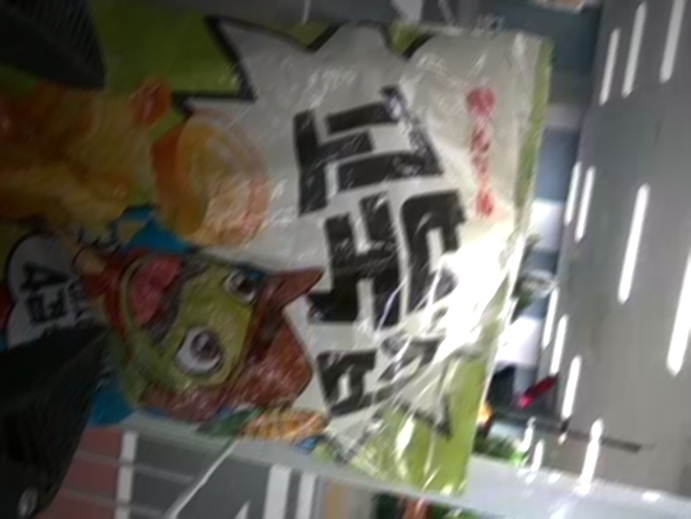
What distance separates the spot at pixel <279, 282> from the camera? 216 mm.
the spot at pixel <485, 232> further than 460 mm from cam No.
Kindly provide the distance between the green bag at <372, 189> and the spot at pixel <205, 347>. 69 mm.
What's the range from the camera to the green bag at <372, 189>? 217 mm.
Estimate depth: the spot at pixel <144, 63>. 208 mm.
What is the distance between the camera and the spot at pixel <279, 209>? 210 mm.
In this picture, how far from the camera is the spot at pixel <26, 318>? 208 mm.
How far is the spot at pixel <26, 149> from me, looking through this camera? 197 mm.
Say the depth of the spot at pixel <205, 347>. 215 mm.
